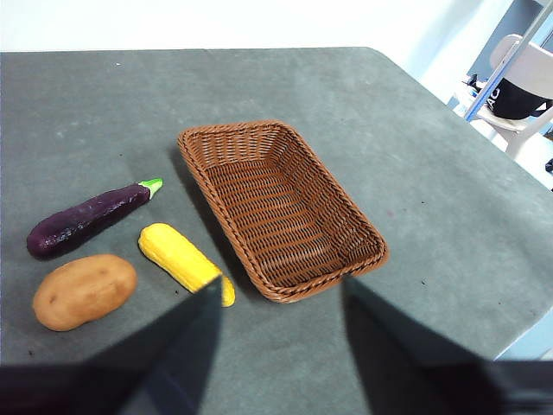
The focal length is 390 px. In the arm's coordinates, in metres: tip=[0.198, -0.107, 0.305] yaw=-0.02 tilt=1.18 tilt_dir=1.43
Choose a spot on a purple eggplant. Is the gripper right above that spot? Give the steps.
Purple eggplant: at (87, 217)
Spot straight below the gripper: below the image
Offset right in the image ≈ -0.156 m
Offset up in the image ≈ 0.234 m
Image right, in the arm's axes = (cos(yaw), sin(yaw)) = (cos(-0.02), sin(-0.02)) = (1.000, -0.020)
Image up, in the arm's axes = (-sin(yaw), cos(yaw)) = (0.020, 1.000)
Move = offset right × image right + offset up × image up = -0.156 × (1.000, -0.020) + 0.234 × (0.020, 1.000) = (-0.151, 0.237) m
New position = tip + move = (0.198, -0.107) + (-0.151, 0.237) = (0.047, 0.130) m
Length of the move = √((-0.151)² + 0.237²) = 0.281 m
Lined up (within 0.02 m)? 0.281 ≥ 0.02, so no
